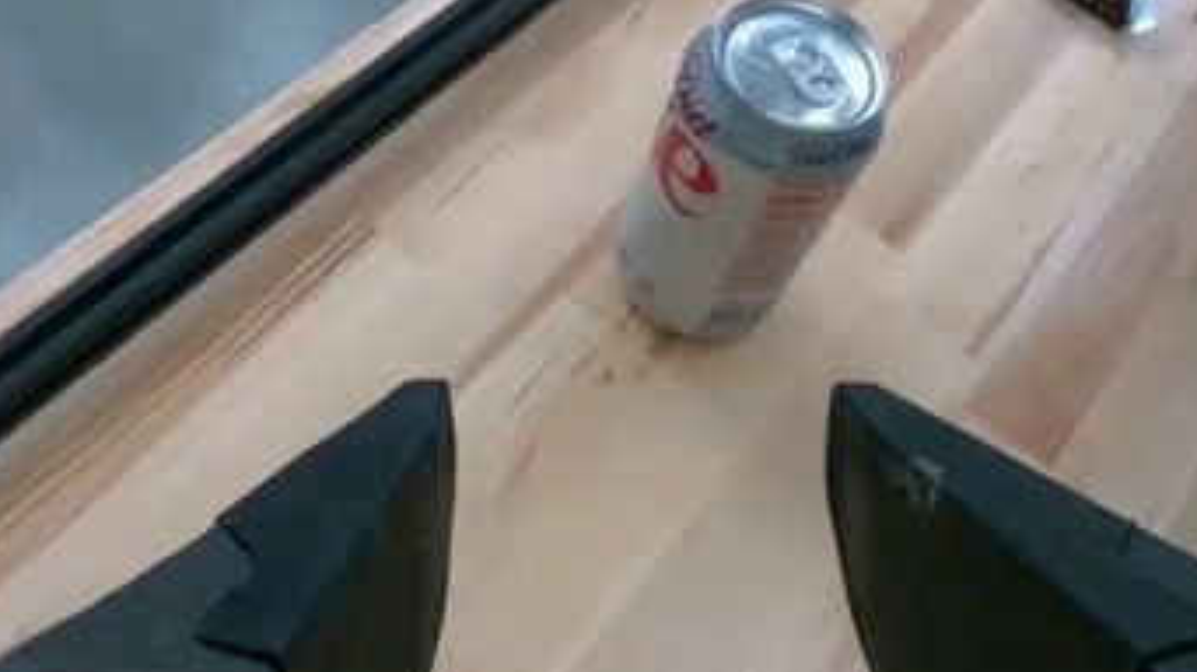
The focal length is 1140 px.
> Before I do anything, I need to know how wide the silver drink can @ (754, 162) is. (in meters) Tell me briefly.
The silver drink can @ (754, 162) measures 0.061 m across.
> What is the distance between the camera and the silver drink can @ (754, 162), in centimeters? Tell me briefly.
The camera sees the silver drink can @ (754, 162) at a depth of 33.4 cm.
